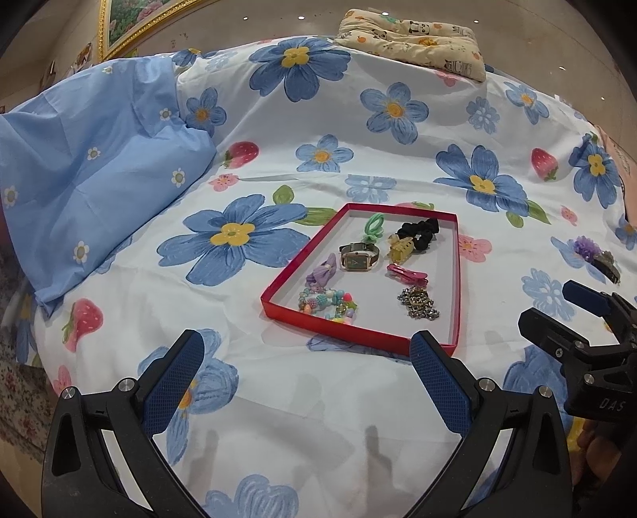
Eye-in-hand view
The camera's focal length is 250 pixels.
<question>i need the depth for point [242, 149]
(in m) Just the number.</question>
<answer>0.649</answer>
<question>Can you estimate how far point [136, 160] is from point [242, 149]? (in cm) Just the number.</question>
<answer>30.9</answer>
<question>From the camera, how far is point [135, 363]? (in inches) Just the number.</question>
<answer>8.3</answer>
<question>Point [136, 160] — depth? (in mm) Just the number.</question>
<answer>485</answer>
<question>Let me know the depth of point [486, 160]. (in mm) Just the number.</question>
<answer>499</answer>
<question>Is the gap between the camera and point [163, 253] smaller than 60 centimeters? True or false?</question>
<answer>True</answer>
